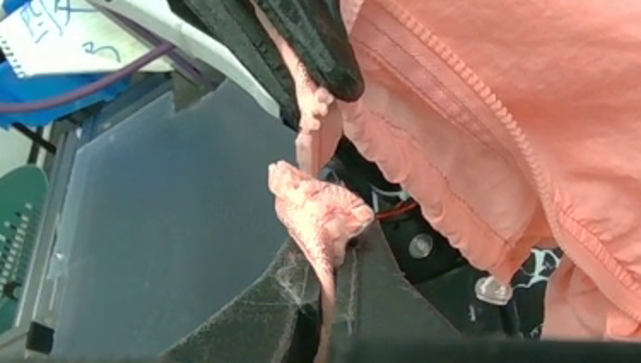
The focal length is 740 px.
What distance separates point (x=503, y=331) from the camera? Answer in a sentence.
From where the picture was taken, point (x=503, y=331) is about 47 cm away.
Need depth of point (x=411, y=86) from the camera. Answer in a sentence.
The estimated depth of point (x=411, y=86) from the camera is 22 cm.
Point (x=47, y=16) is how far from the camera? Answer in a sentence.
In this image, the depth of point (x=47, y=16) is roughly 84 cm.
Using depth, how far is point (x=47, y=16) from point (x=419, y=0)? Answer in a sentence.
Between point (x=47, y=16) and point (x=419, y=0), the distance is 72 cm.
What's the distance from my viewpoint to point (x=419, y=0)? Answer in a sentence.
Relative to the camera, point (x=419, y=0) sits at a depth of 22 cm.
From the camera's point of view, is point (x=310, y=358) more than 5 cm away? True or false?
True
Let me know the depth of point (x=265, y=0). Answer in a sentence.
As far as I can tell, point (x=265, y=0) is 15 cm from the camera.
